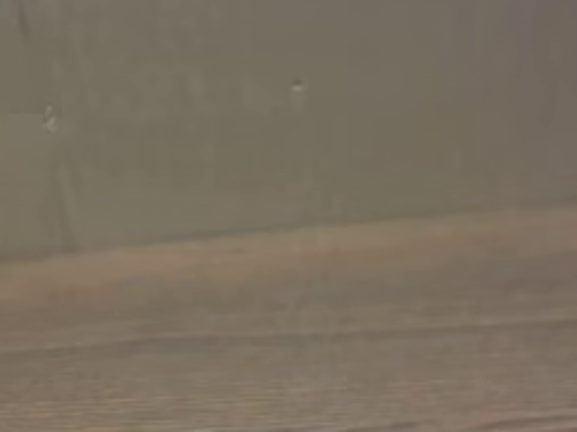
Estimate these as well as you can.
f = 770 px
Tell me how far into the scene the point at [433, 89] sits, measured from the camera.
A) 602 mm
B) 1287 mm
A
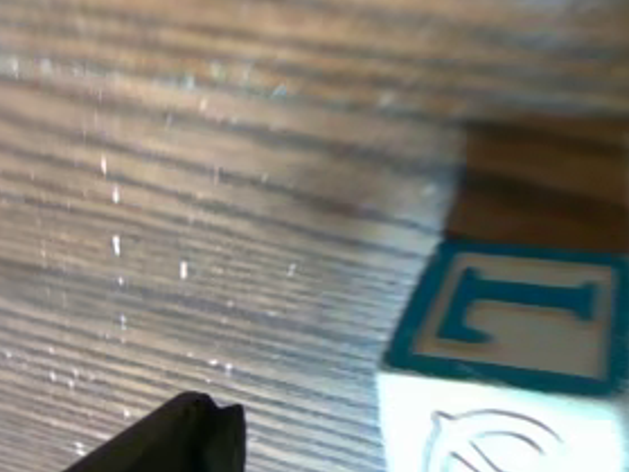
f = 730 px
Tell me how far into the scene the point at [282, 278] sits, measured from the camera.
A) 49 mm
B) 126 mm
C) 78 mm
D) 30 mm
B
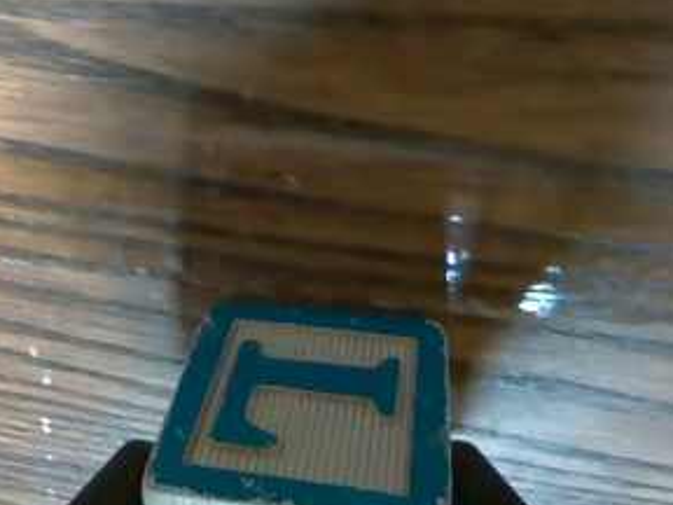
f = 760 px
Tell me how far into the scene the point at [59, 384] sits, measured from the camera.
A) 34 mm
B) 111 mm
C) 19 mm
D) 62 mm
B
